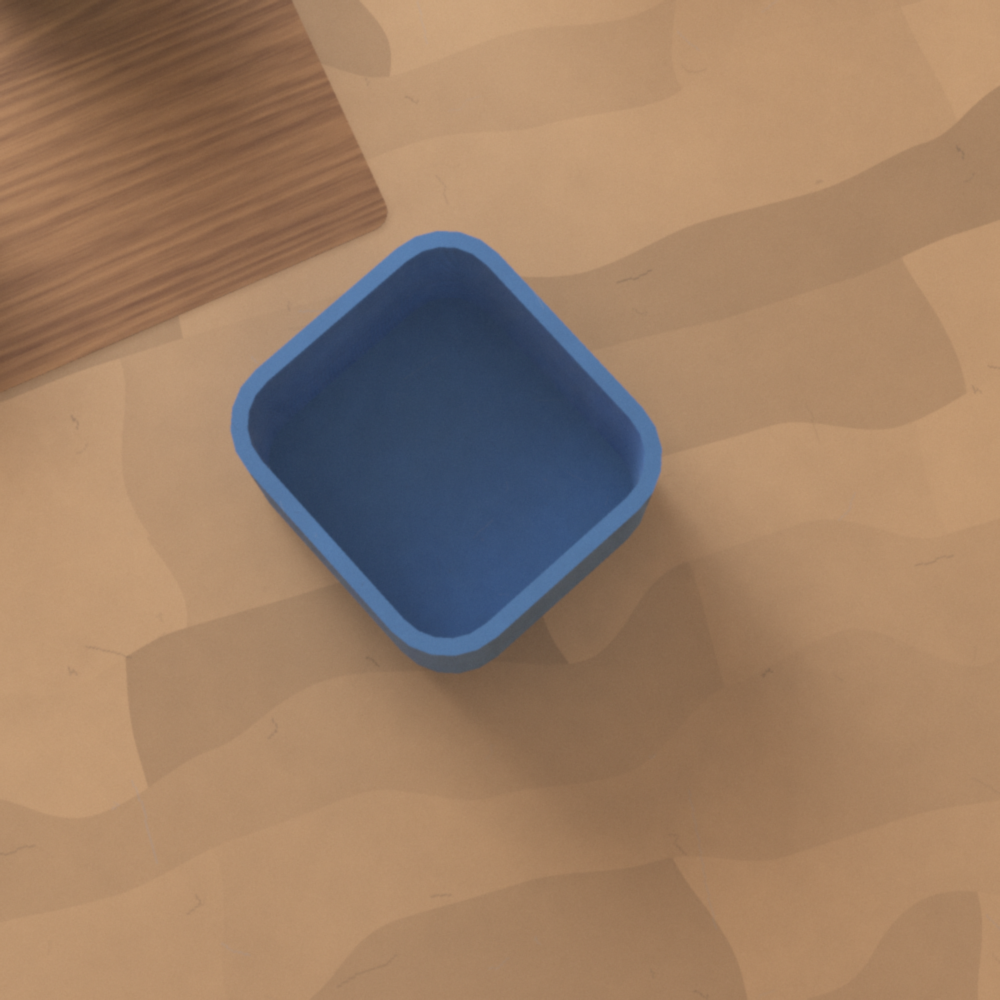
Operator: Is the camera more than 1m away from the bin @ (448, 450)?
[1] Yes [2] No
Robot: 2
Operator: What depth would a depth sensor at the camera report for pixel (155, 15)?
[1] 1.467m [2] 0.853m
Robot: 2
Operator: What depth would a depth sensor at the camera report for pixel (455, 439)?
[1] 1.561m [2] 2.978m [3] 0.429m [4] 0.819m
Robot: 4
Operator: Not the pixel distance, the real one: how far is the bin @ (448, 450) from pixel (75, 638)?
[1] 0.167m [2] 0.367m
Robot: 1
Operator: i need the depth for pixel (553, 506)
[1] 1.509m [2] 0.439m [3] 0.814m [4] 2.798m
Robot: 3
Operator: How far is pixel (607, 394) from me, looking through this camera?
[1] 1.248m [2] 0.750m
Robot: 2
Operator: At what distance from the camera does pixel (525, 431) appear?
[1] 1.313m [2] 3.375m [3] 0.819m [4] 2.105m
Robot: 3
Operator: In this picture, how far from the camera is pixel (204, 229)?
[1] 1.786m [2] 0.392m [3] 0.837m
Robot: 3
